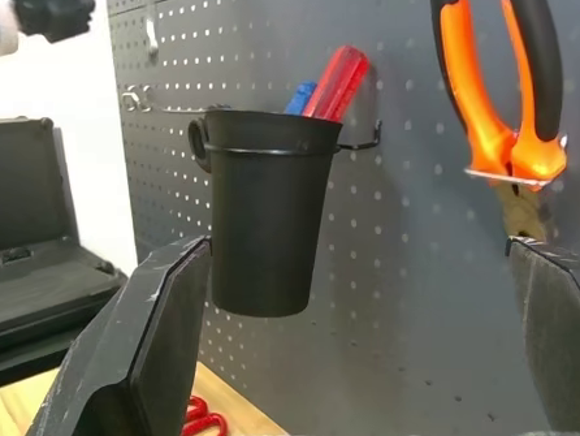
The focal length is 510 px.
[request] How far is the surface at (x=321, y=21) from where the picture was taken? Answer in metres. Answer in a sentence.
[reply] Relative to the camera, the surface at (x=321, y=21) sits at a depth of 0.360 metres.
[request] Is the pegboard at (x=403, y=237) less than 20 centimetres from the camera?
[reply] no
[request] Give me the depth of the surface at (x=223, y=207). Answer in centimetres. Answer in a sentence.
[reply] From the lens, the surface at (x=223, y=207) is about 30.0 centimetres away.
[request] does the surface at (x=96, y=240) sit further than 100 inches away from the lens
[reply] no
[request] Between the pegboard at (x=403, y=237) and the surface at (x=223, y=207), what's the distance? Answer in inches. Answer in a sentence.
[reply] The surface at (x=223, y=207) lies at a distance from the pegboard at (x=403, y=237) of about 4.6 inches.
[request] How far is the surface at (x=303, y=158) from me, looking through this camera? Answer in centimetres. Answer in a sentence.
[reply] The surface at (x=303, y=158) has a depth from the camera of 28.7 centimetres.
